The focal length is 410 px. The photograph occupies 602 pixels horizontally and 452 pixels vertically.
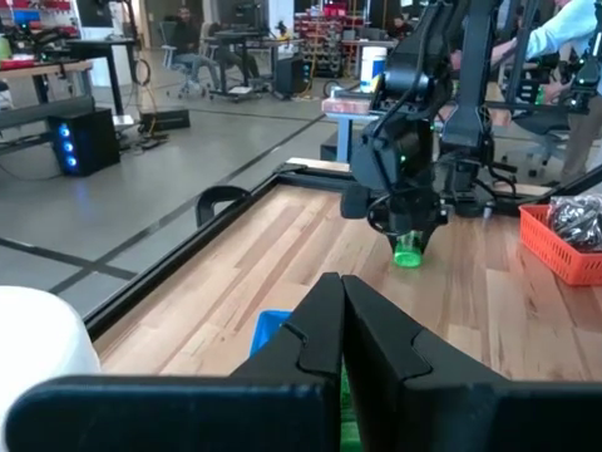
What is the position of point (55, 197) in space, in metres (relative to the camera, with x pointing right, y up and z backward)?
(-1.909, 0.220, -3.148)

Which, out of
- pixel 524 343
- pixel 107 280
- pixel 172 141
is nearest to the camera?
pixel 524 343

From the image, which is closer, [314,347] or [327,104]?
[314,347]

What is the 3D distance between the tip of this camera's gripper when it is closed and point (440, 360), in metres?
0.049

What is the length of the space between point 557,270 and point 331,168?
1.694 ft

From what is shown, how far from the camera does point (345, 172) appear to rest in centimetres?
92.0

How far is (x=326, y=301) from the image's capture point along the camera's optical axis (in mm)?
85

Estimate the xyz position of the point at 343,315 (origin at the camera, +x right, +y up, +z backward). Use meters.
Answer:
(0.008, -0.018, -0.081)

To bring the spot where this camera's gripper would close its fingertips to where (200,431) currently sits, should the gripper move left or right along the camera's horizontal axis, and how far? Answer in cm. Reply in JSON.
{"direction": "left", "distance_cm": 1.9}

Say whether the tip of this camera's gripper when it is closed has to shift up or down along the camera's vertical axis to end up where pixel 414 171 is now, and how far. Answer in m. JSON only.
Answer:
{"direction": "up", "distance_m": 0.085}

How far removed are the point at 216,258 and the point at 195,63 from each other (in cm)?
561.4

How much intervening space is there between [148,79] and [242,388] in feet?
18.991

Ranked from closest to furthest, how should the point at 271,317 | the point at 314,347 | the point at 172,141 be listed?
the point at 314,347, the point at 271,317, the point at 172,141

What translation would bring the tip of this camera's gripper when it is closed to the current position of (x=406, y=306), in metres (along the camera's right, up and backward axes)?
(0.121, -0.081, -0.395)

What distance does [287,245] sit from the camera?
64.4 centimetres

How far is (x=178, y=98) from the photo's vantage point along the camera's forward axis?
588.2cm

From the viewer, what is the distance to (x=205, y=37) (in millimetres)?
5215

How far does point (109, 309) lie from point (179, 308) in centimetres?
7.9

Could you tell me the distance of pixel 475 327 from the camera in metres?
0.470

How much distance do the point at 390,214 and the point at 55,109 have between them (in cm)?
388.9

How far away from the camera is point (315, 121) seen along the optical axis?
212.73 inches

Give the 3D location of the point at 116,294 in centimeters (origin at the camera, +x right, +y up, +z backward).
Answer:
(-22.7, -8.4, -49.6)

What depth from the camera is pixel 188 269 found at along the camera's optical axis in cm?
58.1

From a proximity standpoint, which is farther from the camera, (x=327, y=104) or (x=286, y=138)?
(x=286, y=138)

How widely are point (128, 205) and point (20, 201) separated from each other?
83.7 centimetres

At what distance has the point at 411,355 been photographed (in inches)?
2.48
